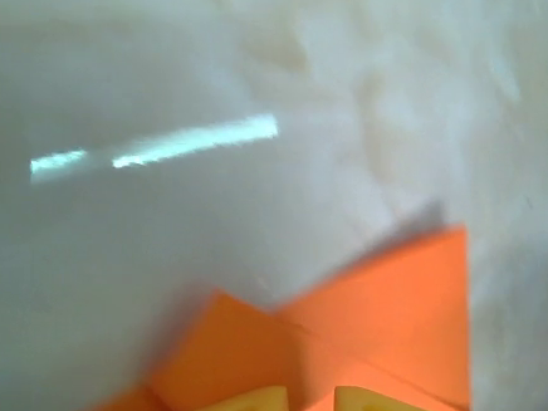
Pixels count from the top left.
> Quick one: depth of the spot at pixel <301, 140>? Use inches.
3.4 in
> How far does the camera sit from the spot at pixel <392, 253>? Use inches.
4.1 in
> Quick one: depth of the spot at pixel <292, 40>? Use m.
0.083 m
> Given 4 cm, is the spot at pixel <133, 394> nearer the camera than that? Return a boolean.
False
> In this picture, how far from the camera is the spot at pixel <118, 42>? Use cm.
6.8 cm
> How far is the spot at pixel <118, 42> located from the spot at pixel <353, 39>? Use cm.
4.3 cm
